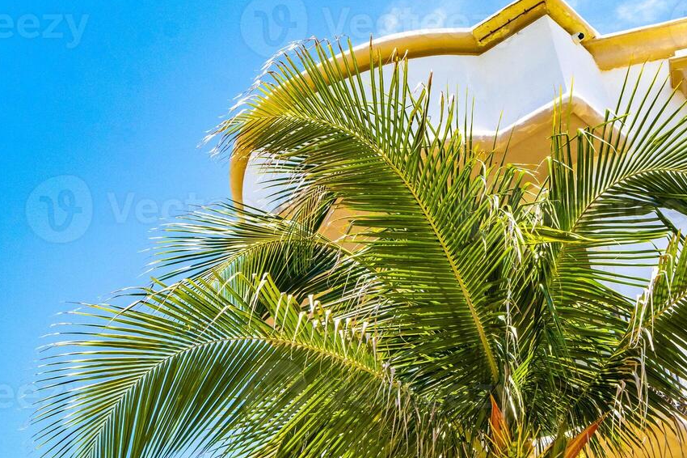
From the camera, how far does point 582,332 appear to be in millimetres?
6969

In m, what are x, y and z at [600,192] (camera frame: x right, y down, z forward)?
(1.67, -0.24, 7.32)

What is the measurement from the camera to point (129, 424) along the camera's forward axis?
6.62 m

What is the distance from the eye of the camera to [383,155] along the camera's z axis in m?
6.67

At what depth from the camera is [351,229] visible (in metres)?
7.43

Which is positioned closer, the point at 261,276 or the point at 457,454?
the point at 457,454

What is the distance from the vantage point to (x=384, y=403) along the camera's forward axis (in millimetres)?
6537

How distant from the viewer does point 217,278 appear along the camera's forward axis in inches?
294

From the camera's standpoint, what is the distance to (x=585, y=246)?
23.6ft

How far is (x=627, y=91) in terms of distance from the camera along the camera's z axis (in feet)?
35.3

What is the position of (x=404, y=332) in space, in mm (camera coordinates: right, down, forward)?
(369, 624, 6783)

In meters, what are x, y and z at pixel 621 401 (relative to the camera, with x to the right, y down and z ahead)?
(1.70, 1.05, 6.85)

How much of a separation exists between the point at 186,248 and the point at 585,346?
2743 millimetres

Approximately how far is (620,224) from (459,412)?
1.73m

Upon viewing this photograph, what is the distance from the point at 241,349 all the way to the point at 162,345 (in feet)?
1.55

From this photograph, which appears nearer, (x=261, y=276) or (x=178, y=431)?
(x=178, y=431)

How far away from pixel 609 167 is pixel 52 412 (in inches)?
152

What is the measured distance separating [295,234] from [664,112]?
4503mm

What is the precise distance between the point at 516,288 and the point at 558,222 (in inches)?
26.1

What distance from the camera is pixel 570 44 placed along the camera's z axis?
1061 cm
